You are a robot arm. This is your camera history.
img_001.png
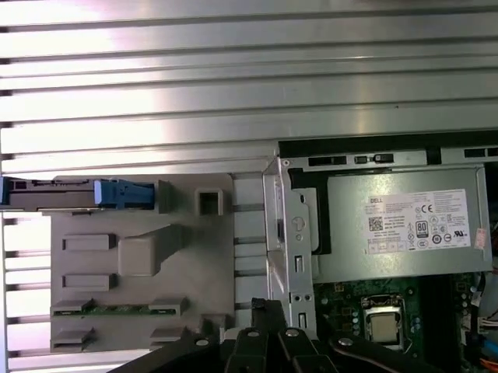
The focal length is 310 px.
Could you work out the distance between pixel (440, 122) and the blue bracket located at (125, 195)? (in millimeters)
380 mm
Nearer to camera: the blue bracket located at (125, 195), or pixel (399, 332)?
The blue bracket located at (125, 195)
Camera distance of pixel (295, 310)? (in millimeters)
202 mm
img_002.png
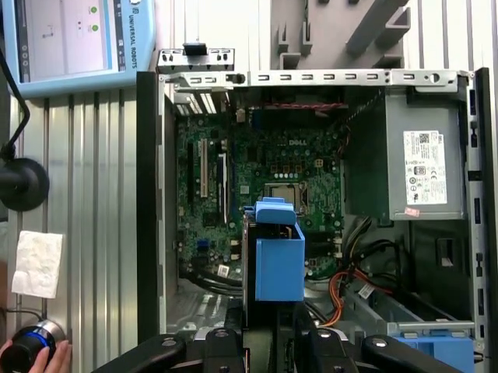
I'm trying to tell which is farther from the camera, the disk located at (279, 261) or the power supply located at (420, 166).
The power supply
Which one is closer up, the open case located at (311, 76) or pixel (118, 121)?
The open case located at (311, 76)
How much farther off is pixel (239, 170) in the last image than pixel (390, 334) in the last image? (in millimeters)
149 mm
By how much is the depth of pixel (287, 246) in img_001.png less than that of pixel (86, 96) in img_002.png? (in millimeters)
276 mm
